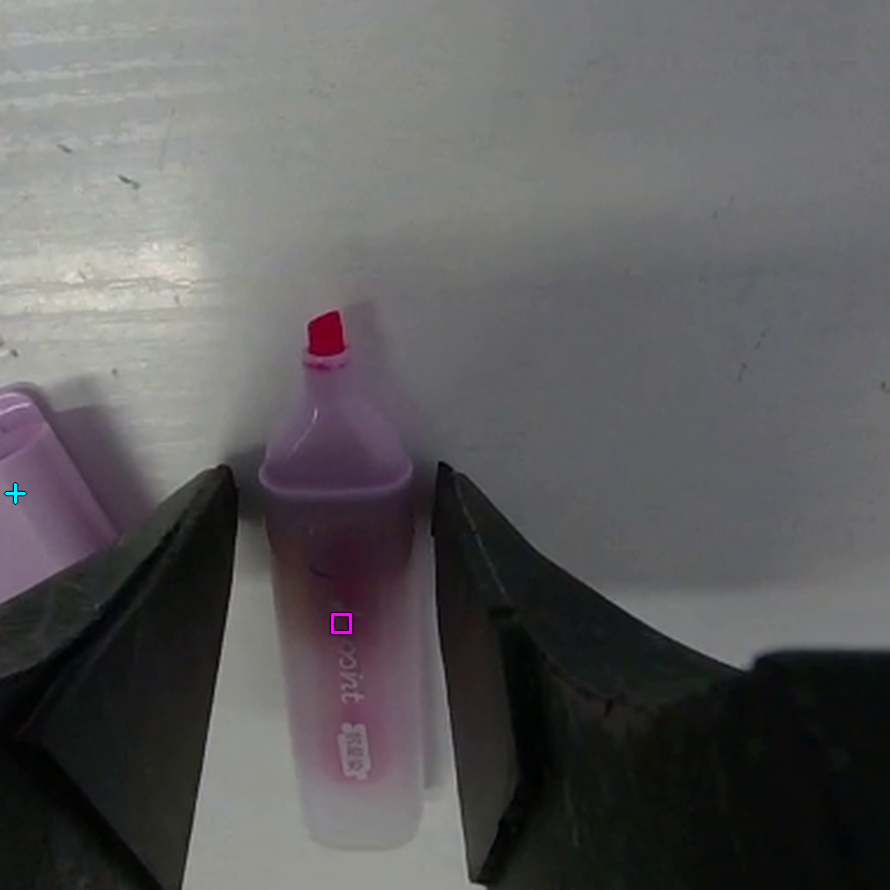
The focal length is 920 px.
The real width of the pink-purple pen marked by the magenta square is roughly 2 cm.
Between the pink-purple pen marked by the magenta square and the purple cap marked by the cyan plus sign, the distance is 5 cm.
